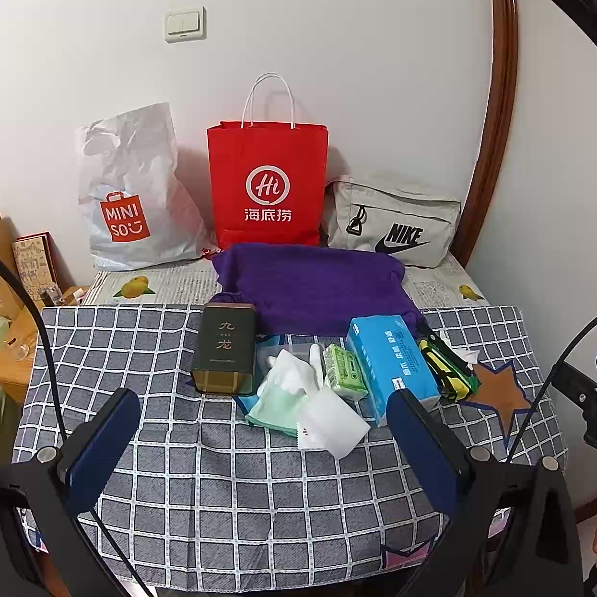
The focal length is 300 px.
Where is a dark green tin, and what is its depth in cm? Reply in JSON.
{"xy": [225, 350], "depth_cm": 36.8}
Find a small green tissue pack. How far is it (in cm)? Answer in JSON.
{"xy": [345, 372], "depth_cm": 37.5}
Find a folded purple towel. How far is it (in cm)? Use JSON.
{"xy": [312, 286], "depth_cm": 55.5}
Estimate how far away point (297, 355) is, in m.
0.441
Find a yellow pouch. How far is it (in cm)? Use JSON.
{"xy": [444, 372], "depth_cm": 35.1}
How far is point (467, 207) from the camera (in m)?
0.699
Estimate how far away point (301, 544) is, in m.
0.240
